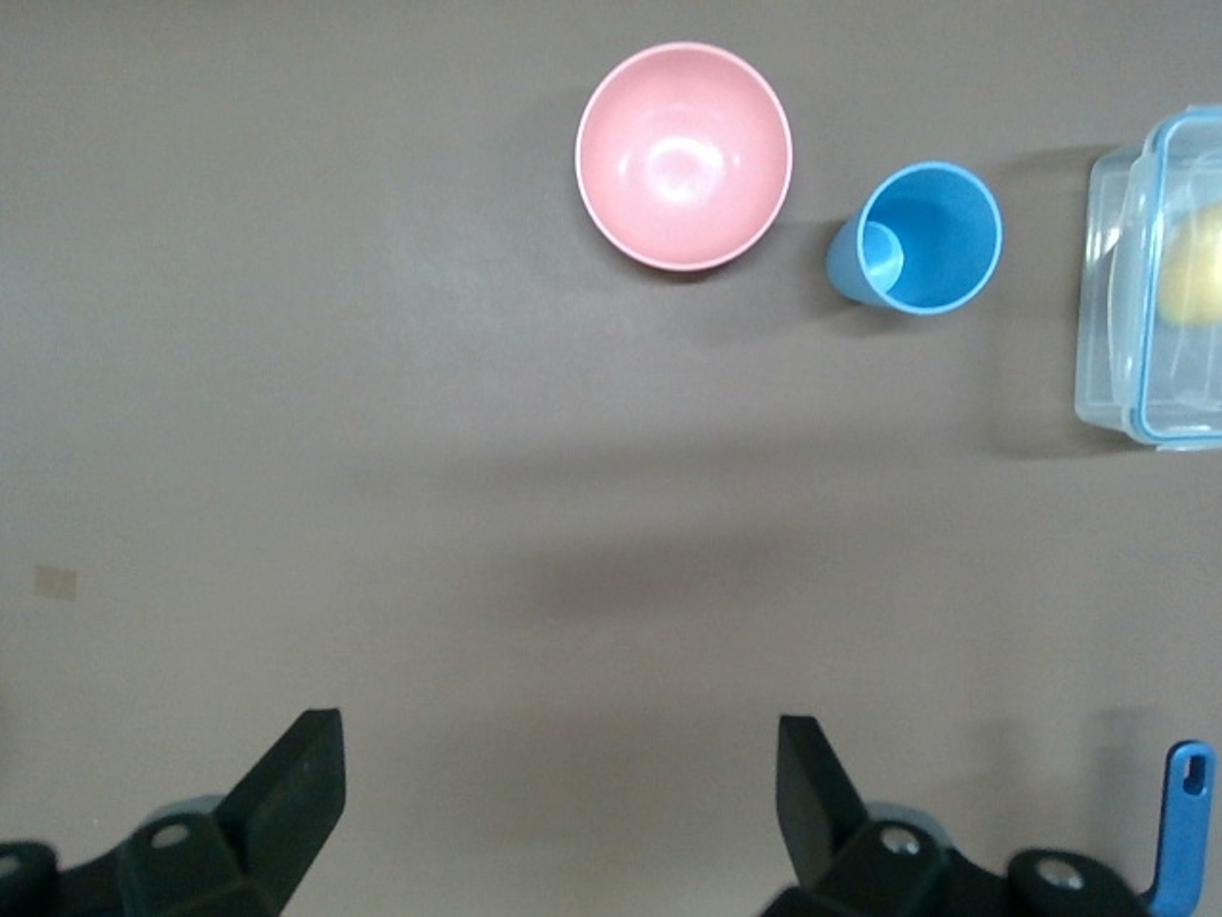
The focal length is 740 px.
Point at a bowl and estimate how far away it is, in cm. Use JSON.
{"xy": [684, 144], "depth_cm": 49.1}
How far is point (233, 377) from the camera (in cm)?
52.2
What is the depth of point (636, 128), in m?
0.484
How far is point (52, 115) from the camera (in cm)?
49.5
